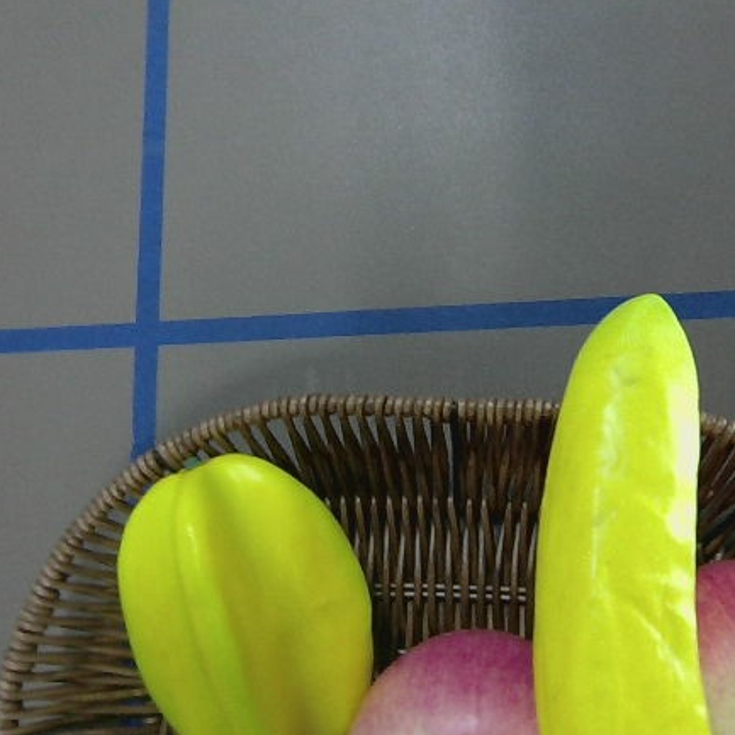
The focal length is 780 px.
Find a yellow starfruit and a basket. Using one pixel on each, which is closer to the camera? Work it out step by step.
Yellow starfruit: at (245, 596), depth ≈ 22.4 cm
Basket: at (430, 481), depth ≈ 28.3 cm
Comparison: 22.4 < 28.3
Closer to the camera: yellow starfruit
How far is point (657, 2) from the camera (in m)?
0.312
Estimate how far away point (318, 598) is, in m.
0.238
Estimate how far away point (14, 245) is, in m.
0.334
